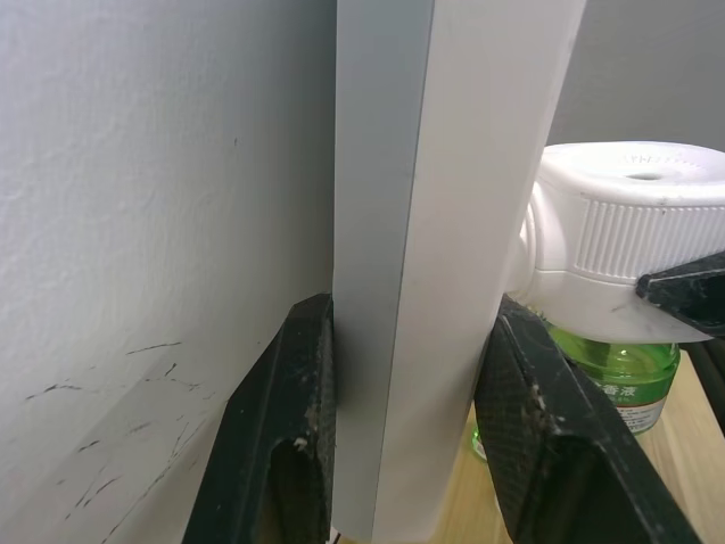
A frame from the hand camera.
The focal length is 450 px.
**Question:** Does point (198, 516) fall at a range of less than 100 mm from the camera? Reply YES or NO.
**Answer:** YES

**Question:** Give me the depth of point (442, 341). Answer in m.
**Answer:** approximately 0.076 m

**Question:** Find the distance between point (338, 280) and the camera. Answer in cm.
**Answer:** approximately 7.5 cm

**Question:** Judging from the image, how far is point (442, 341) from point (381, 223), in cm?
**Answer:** approximately 2.3 cm

